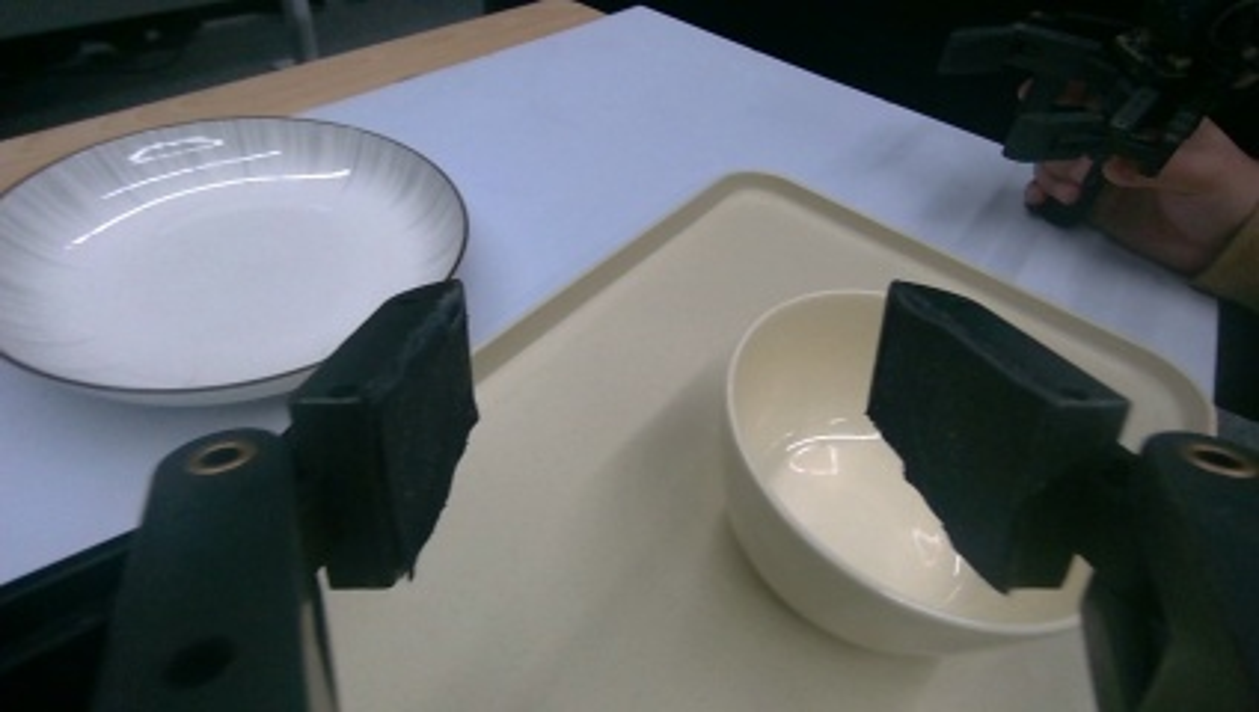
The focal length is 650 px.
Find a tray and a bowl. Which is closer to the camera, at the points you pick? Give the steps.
Tray: at (589, 603), depth: about 20.0 cm
Bowl: at (853, 526), depth: about 23.4 cm
Comparison: 20.0 < 23.4
Answer: tray
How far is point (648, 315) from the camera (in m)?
0.299
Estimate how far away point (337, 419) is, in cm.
7.0
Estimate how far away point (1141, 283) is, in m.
0.377
